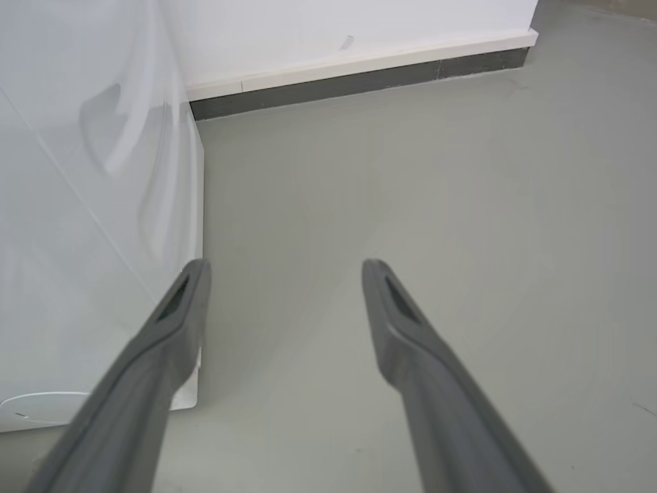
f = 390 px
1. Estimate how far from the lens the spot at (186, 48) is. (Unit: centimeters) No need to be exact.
~68 centimeters
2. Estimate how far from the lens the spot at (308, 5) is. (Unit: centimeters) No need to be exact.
~67 centimeters
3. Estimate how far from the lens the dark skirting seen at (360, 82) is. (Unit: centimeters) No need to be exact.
~80 centimeters
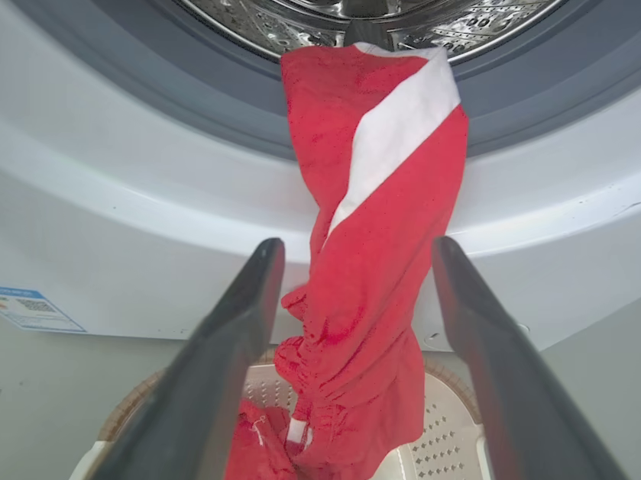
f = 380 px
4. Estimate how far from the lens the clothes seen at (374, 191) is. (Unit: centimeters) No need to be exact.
~19 centimeters
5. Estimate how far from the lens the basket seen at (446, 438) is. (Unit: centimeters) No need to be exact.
~36 centimeters
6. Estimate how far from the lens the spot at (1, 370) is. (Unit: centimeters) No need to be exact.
~42 centimeters
